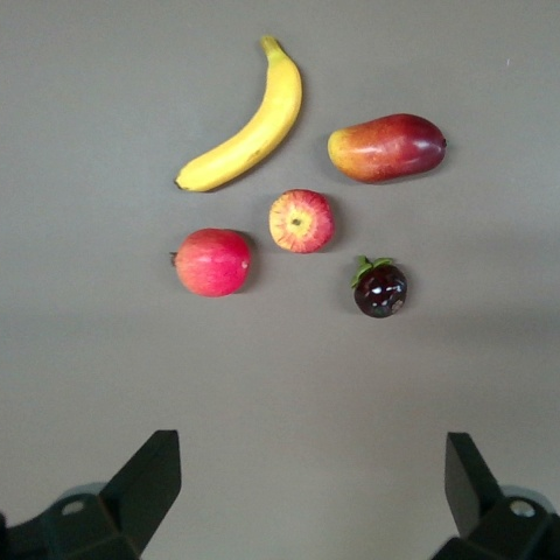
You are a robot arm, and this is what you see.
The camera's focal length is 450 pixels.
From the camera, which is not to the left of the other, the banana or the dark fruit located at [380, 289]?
The dark fruit.
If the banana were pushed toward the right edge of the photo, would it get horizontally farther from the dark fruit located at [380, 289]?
No.
